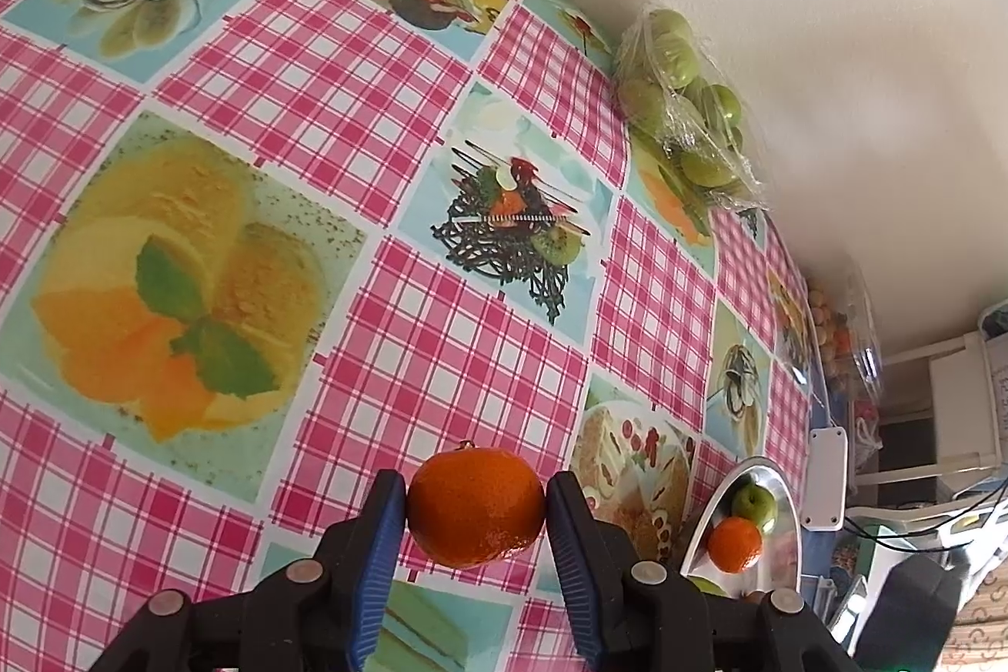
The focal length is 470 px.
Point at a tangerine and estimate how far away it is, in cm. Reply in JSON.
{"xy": [477, 506], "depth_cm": 11.2}
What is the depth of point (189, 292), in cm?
14.5
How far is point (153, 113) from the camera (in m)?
0.141
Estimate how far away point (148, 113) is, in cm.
14.0
